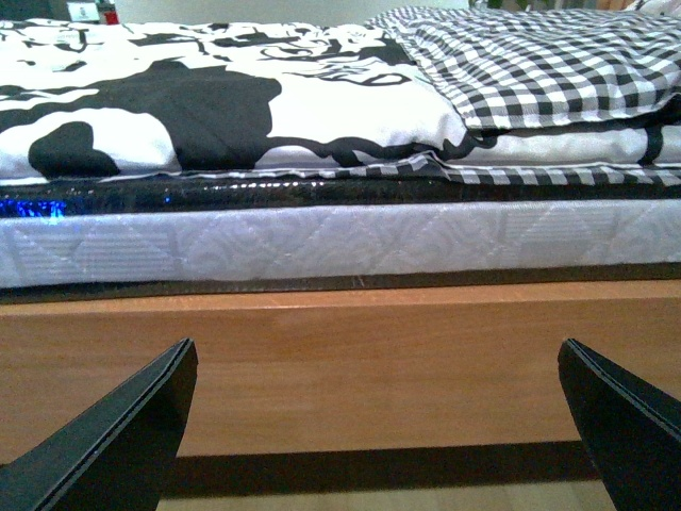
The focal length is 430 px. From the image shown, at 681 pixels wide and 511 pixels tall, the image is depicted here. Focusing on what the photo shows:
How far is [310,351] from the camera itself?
322mm

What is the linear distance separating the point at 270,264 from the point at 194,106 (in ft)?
0.404

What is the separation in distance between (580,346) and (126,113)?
0.307 m

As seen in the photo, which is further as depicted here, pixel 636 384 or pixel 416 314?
pixel 416 314

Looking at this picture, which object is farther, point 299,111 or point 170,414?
point 299,111

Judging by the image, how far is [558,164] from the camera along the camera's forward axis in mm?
312

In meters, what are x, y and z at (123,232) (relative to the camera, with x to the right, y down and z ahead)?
(-0.147, -0.018, 0.286)

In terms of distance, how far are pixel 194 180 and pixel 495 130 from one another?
0.704 ft

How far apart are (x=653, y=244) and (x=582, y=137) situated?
0.097m

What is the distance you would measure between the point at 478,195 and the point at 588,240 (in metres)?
0.094

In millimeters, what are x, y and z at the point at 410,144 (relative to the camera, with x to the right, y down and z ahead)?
(50, -82, 299)

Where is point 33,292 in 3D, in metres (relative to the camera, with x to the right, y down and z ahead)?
(-0.218, 0.023, 0.298)

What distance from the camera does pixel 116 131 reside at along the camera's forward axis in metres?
0.284

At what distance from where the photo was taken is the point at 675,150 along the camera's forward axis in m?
0.307

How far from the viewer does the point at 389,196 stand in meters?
0.294

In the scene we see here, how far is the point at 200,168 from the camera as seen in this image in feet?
0.944

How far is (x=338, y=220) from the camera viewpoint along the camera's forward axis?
11.56 inches

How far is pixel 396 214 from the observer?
29.6cm

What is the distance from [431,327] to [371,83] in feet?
0.673

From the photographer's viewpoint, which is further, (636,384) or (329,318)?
(329,318)

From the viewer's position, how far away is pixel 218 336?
1.010 ft
